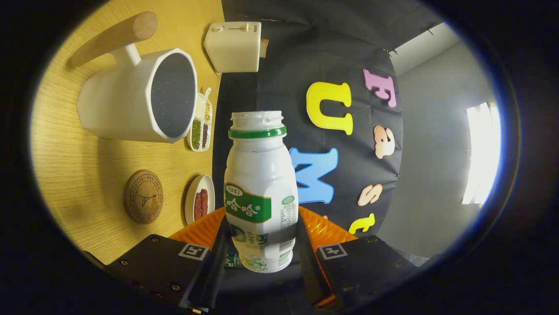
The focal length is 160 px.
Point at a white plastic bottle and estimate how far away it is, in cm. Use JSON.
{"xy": [260, 198], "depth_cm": 8.7}
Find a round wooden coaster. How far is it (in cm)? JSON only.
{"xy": [143, 198], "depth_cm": 15.5}
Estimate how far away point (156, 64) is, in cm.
6.5
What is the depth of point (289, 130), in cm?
60.4
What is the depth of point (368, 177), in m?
0.622
